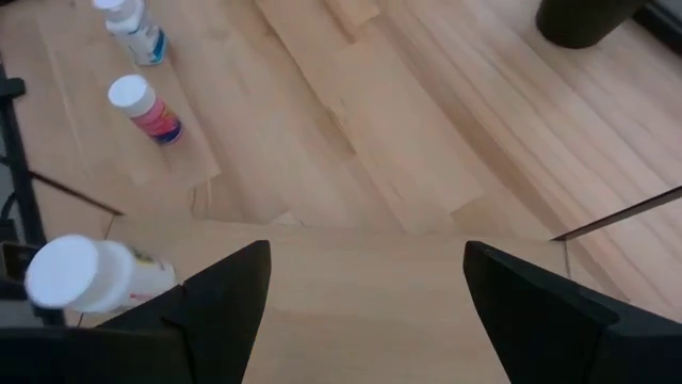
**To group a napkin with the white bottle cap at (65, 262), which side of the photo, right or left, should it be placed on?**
left

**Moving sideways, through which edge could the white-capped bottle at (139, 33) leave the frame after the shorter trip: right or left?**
left

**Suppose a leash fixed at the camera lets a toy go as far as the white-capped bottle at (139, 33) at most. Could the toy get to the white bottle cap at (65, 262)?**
yes

